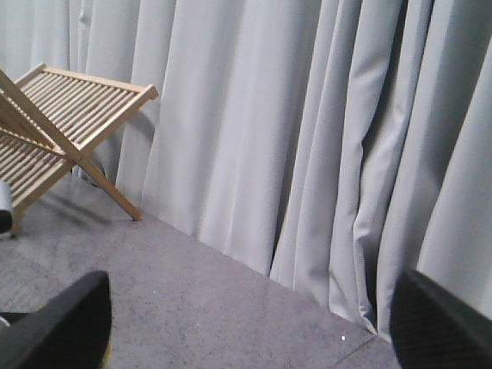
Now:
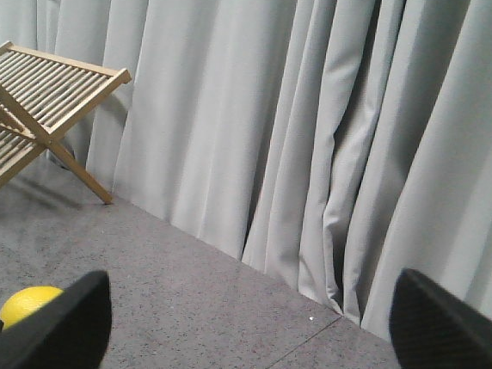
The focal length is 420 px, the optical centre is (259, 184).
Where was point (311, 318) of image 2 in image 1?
[343, 338]
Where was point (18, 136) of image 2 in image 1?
[49, 153]
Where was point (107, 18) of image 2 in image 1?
[135, 37]
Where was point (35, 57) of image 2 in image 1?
[67, 77]
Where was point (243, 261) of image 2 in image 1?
[271, 278]
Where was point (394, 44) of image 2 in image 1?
[423, 46]
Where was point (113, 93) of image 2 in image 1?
[141, 109]
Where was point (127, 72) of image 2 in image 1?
[154, 88]
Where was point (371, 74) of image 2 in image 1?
[399, 78]
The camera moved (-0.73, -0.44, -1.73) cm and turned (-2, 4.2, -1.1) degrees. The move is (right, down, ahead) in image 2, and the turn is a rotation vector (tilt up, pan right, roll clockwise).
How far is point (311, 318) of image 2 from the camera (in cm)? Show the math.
Match in image 1: (343, 338)
Lens distortion: small
With the camera's turn undone = (343, 338) rotated by (2, -4.2, 1.1) degrees = (308, 321)
Shift in x = 308 - 311 = -3 px, too small to triangulate
Depth by eye ~ 60.0 cm
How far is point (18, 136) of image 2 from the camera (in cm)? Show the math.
Match in image 1: (49, 153)
Lens distortion: small
With the camera's turn undone = (49, 153) rotated by (2, -4.2, 1.1) degrees = (9, 132)
Shift in x = 9 - 18 = -9 px, too small to triangulate
Depth by eye ~ 73.6 cm
